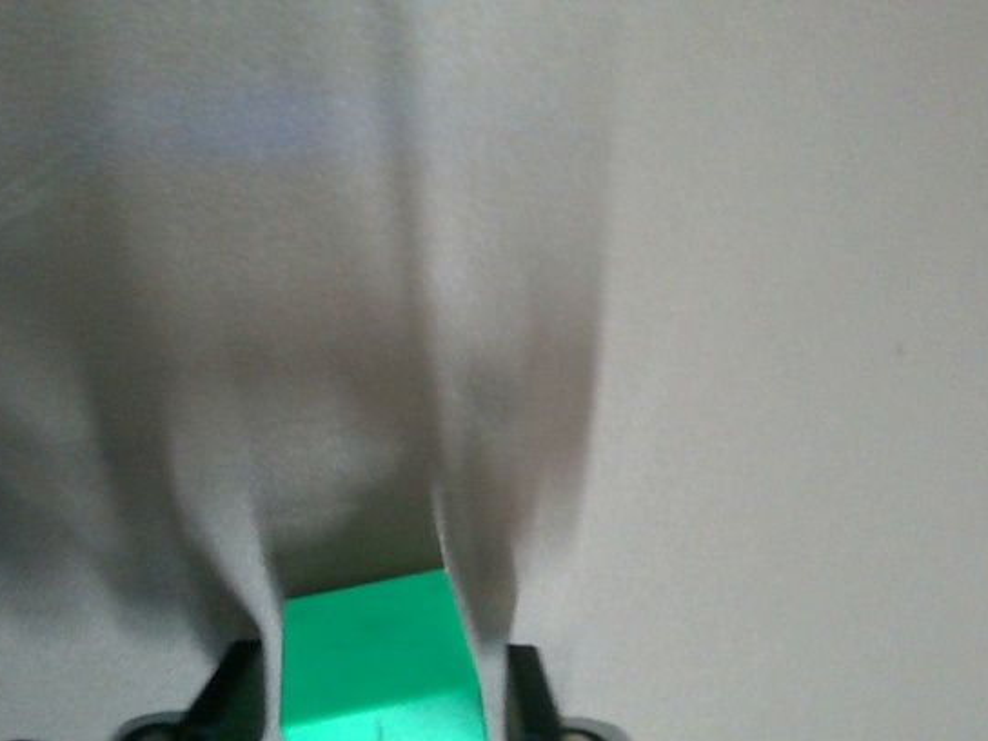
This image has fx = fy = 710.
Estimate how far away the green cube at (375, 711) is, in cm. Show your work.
Actual size: about 3.5 cm
Edges: (284, 733), (479, 688)
Size in the image = sqrt((479 - 284)^2 + (733 - 688)^2) = 200 px
Depth = focal length * actual size / size in the image = 710 * 3.5 / 200 = 12.4 cm
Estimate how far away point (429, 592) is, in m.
0.148
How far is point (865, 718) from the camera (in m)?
0.197
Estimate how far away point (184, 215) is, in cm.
11.8
